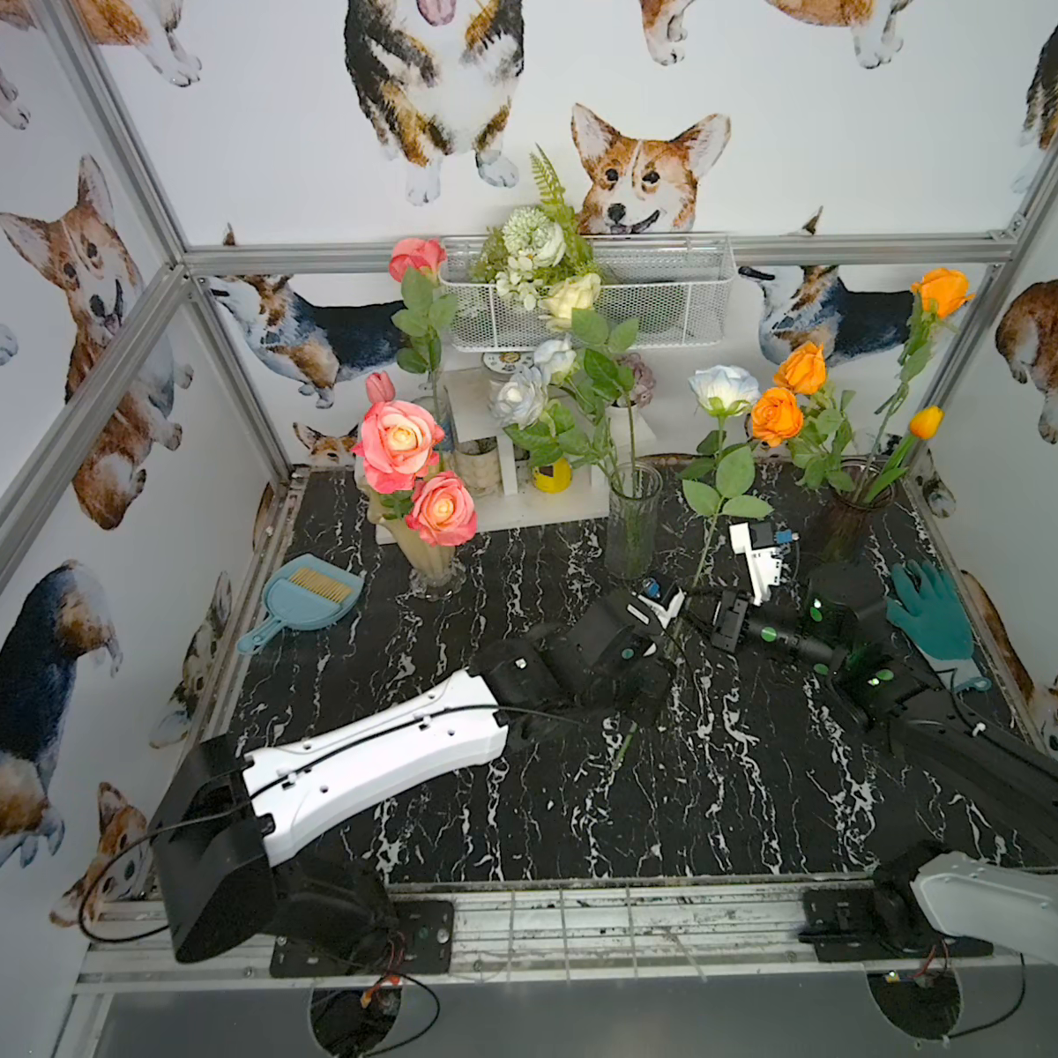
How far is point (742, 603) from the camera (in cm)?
68.3
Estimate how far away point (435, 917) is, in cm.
77.0
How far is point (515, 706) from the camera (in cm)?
51.5
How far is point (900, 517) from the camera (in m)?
1.17
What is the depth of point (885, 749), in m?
0.60
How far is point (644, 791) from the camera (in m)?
0.86
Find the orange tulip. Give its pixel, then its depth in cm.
(927, 421), 85.7 cm
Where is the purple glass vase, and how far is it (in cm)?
(849, 510), 91.8 cm
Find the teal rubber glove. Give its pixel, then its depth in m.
(927, 591), 1.037 m
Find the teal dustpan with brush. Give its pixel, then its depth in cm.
(306, 592), 104.6 cm
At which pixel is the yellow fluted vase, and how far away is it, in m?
(435, 576), 1.040 m
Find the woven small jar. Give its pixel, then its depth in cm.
(478, 461), 113.6 cm
